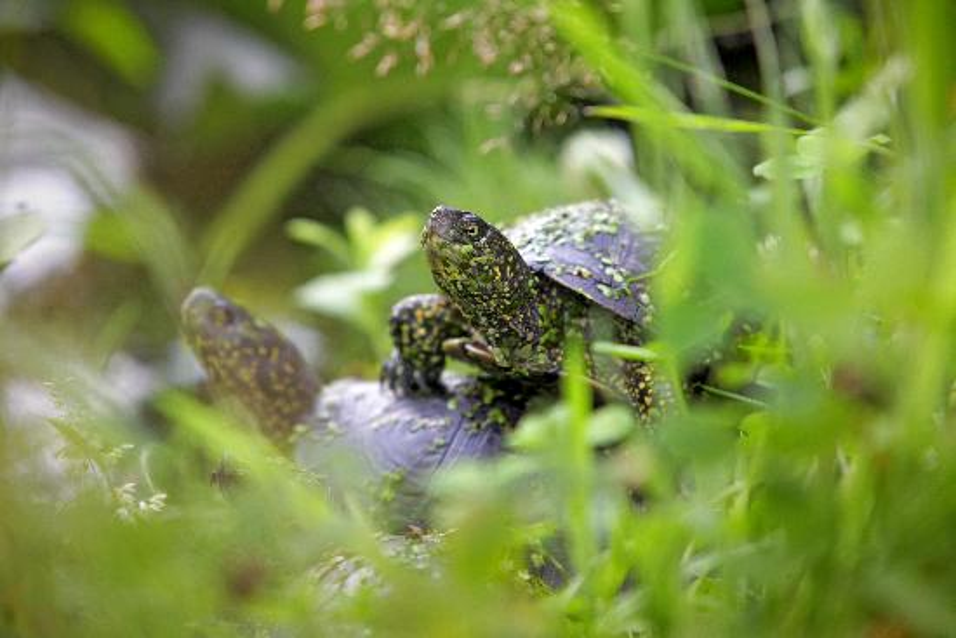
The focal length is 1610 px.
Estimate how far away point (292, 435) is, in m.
0.762
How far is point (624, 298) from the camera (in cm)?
65.5
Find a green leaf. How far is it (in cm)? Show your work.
Position in the image: (685, 120)
Edges: (588, 110), (803, 131)
Apparent span = √((803 - 588)² + (131 - 110)²) = 216 px
True span ≈ 8.0 cm
Distance from the camera = focal length · true span / apparent span = 1610 · 8.0 / 216 = 59.6 cm
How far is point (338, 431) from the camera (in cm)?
74.6
